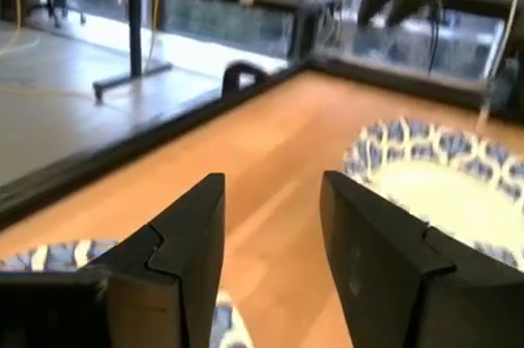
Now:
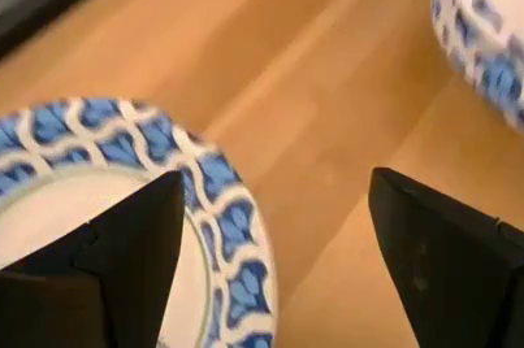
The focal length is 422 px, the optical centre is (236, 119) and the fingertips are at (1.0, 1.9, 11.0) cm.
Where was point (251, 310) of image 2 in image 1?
out of view
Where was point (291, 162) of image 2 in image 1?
[253, 302]
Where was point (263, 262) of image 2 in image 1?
[246, 344]
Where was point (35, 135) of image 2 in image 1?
[46, 265]
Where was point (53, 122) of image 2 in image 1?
[64, 255]
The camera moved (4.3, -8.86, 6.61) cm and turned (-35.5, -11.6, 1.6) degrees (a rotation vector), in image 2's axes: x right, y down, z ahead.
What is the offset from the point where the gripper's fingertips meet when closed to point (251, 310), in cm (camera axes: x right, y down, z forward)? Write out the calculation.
Match in image 1: out of view, so can't triangulate
Estimated depth ~ 17.0 cm
Right of the camera = (x - centre x) * depth / focal length = (251 - 236) * 17.0 / 422 = 0.6 cm
Down from the camera = (y - centre y) * depth / focal length = (310 - 119) * 17.0 / 422 = 7.7 cm
From the fingertips = (right, down, depth) - fingertips = (0.6, 7.7, 17.0) - (1.0, 1.9, 11.0) = (-0.4, 5.8, 6.0) cm
Between the fingers? no
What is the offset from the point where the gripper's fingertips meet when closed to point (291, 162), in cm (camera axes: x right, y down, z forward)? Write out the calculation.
Match in image 1: (253, 302)
Lens distortion: small
Without the rotation = (253, 302) rotated by (35.5, 11.6, -1.6) degrees = (341, 27)
Disparity in y = 27 - 162 = -135 px
Pixels from centre = 27 - 119 = -92 px
Depth = (focal length * move down - pixels from centre * move ahead) / disparity = (422 * (-8.86) - (-92) * 6.61) / (-135) = (-3738.92 - (-608.12)) / (-135) = -3130.8 / (-135) = 23.2 cm
Right of the camera = (x - centre x) * depth / focal length = (291 - 236) * 23.2 / 422 = 3.0 cm
Down from the camera = (y - centre y) * depth / focal length = (162 - 119) * 23.2 / 422 = 2.4 cm
From the fingertips = (right, down, depth) - fingertips = (3.0, 2.4, 23.2) - (1.0, 1.9, 11.0) = (2.0, 0.5, 12.2) cm
Between the fingers? no
